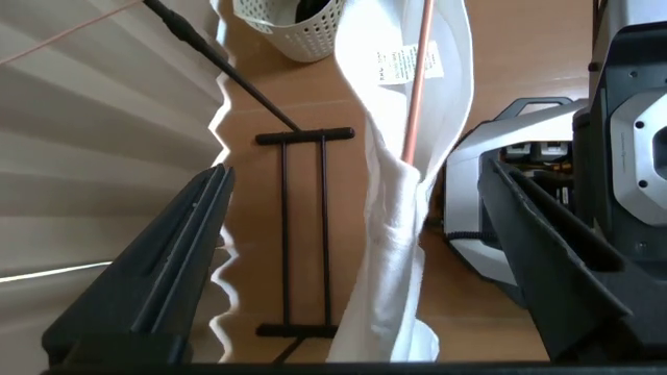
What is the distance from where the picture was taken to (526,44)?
1.236 m

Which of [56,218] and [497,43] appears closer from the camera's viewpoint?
[56,218]

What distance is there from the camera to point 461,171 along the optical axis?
0.987m

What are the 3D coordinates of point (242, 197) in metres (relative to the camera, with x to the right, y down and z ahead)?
(-0.355, 0.038, 1.381)

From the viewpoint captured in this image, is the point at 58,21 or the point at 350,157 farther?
the point at 350,157

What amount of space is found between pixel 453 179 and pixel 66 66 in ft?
3.230

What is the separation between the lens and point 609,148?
366mm

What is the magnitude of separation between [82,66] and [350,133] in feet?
2.781

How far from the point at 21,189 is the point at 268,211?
801 mm

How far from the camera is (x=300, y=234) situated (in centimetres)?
131.6

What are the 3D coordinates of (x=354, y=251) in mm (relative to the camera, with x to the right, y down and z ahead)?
(95, 237, 1262)

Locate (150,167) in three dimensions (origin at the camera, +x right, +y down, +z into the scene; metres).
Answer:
(-0.508, -0.059, 0.958)

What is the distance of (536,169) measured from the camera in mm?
998

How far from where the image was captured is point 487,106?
1.244m

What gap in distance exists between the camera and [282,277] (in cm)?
130.0

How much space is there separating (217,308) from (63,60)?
0.930 meters

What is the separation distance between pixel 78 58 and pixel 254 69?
2.640 feet

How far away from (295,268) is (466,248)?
24.83 inches

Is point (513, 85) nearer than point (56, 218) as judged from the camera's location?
No

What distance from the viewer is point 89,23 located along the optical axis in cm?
70.4

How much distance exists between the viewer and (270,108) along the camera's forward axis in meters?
1.016
